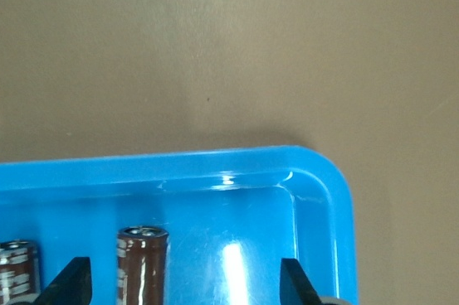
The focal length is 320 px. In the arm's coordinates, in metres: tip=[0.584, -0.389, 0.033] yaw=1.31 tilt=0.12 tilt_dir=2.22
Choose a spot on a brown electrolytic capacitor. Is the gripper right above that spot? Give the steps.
Brown electrolytic capacitor: at (142, 283)
Where the gripper would land: (185, 253)
Error right in the picture ≈ -0.024 m
Error up in the picture ≈ -0.007 m
Picture right, in the arm's axes = (cos(yaw), sin(yaw)) = (cos(1.31), sin(1.31)) = (0.258, 0.966)
Picture up, in the arm's axes = (-sin(yaw), cos(yaw)) = (-0.966, 0.258)
Move = error right · picture right + error up · picture up = -0.024 · (0.258, 0.966) + (-0.007) · (-0.966, 0.258) = (0.001, -0.025) m
Goal = tip + move = (0.584, -0.389) + (0.001, -0.025) = (0.585, -0.414) m
Length of the move = √(0.001² + (-0.025)²) = 0.025 m
Lined up (within 0.02 m)? 0.025 ≥ 0.02, so no
